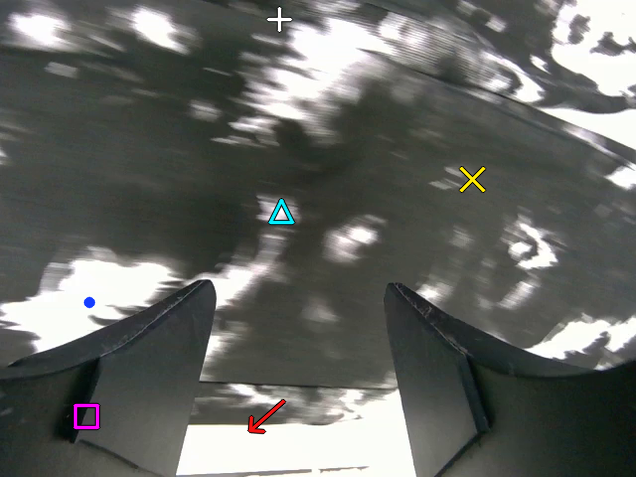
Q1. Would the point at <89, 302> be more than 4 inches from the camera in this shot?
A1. Yes

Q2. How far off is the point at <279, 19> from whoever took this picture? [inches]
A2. 6.5 inches

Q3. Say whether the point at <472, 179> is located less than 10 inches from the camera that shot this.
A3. Yes

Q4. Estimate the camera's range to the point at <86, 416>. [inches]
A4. 2.7 inches

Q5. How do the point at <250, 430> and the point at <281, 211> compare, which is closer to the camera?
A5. The point at <281, 211>

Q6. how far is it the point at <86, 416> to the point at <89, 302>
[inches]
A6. 6.0 inches

